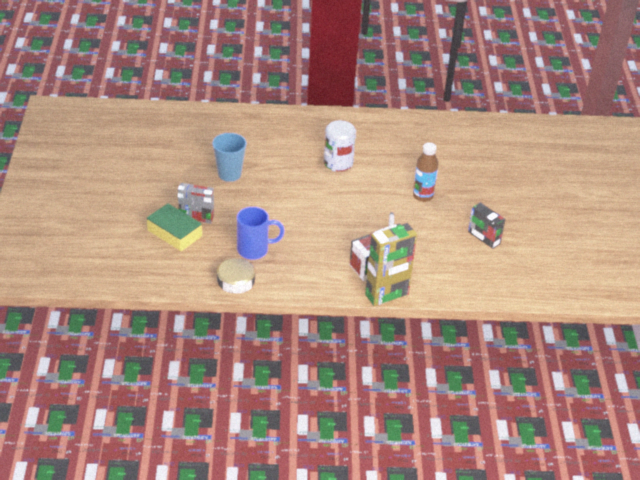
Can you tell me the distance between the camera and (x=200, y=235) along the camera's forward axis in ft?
8.975

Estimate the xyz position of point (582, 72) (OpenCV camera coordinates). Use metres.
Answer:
(1.038, -0.662, 4.664)

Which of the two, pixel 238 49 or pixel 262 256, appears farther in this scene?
pixel 238 49

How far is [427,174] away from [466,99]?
173.9 centimetres

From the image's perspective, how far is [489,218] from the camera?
271.9cm

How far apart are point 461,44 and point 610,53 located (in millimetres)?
1016

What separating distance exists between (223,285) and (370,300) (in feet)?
1.069

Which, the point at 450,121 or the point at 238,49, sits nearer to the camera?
the point at 450,121

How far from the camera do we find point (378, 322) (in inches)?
141.39

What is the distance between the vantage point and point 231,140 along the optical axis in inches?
113.85

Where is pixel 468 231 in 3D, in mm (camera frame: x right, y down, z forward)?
(352, -20, 2796)

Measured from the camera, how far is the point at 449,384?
11.219ft

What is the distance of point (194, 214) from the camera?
2767 millimetres

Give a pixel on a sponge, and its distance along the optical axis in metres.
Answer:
[174,226], 2.704 metres

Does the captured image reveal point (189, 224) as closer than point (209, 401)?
Yes

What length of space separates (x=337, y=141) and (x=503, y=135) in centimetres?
48.9

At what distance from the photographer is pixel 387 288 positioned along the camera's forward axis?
258.1cm

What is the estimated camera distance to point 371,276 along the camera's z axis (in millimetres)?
2564

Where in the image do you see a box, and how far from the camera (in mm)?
(390, 264), 2533 mm
